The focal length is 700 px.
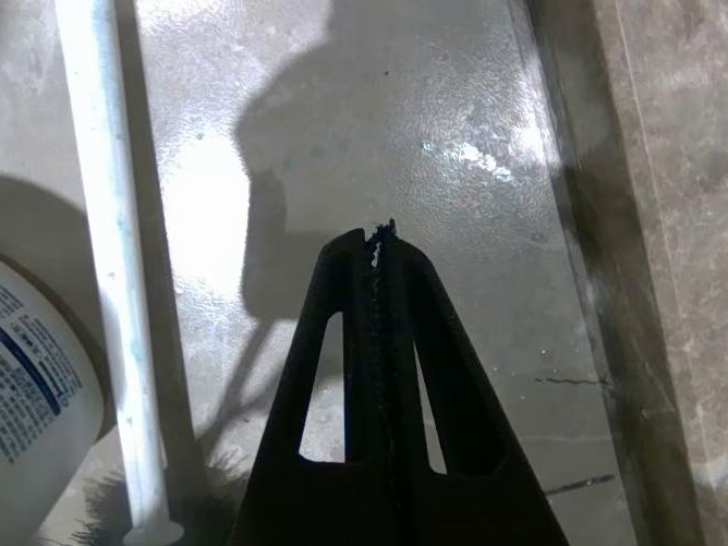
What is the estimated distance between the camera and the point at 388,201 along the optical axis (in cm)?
24.2

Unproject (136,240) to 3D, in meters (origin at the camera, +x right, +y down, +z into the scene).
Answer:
(-0.072, -0.010, 0.218)

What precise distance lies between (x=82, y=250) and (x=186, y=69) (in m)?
0.07

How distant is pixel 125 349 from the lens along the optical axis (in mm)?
218

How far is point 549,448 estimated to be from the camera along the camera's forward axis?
0.854ft

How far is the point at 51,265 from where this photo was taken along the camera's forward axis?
23.7cm

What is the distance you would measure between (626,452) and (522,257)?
0.08 metres

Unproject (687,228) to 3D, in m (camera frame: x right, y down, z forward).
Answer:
(0.087, -0.012, 0.200)

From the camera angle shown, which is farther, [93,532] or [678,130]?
[93,532]

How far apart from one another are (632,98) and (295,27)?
0.345ft

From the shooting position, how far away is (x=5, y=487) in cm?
16.5

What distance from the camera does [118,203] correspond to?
0.699 feet

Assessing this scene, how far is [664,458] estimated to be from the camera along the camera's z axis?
0.24m

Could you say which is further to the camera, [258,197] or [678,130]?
[258,197]

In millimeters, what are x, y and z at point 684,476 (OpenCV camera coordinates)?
(97, 62, 222)

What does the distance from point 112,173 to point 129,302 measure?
0.04 m

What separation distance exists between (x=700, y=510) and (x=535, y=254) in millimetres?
93

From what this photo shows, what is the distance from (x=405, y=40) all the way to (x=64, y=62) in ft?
0.37

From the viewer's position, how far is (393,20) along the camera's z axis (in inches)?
9.08

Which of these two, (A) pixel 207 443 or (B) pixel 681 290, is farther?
(A) pixel 207 443

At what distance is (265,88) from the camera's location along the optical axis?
0.764ft
